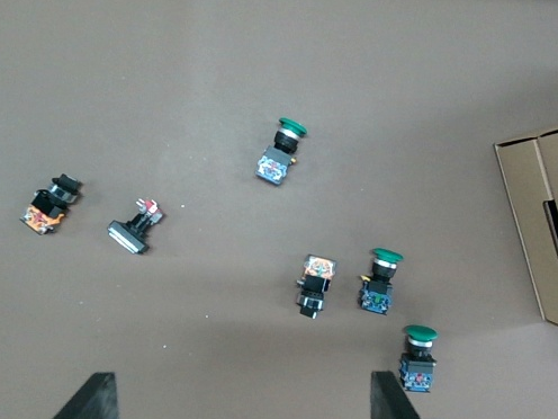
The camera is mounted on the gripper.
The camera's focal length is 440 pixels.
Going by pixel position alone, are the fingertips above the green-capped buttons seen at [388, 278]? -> no
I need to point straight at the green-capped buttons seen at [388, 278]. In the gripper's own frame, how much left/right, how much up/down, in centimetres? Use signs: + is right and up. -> (15.9, -4.6)
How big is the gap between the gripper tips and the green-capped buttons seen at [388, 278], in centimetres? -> 41.0
